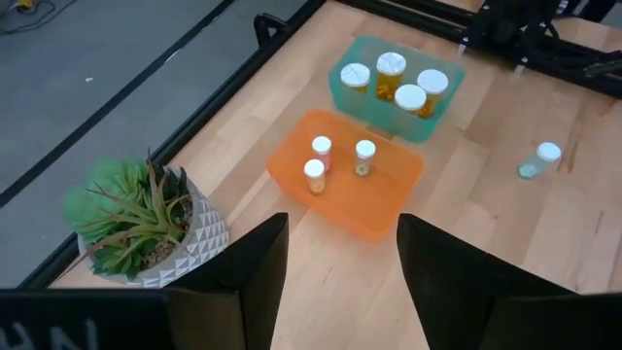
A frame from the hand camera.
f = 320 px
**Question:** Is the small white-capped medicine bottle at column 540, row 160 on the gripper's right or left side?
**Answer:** Right.

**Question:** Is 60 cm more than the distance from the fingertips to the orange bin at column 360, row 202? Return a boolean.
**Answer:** True

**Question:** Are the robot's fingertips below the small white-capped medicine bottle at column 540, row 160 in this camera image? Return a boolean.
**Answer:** True.

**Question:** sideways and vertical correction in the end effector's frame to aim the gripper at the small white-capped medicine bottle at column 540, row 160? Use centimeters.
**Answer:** 29.8 cm right, then 6.7 cm down.

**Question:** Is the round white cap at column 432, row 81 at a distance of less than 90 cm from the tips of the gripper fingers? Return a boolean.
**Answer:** True

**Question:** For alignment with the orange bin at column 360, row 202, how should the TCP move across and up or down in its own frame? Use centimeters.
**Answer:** 5.7 cm right, then 13.8 cm down.

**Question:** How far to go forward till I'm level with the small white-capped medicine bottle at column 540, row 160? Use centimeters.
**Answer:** 31.1 cm.

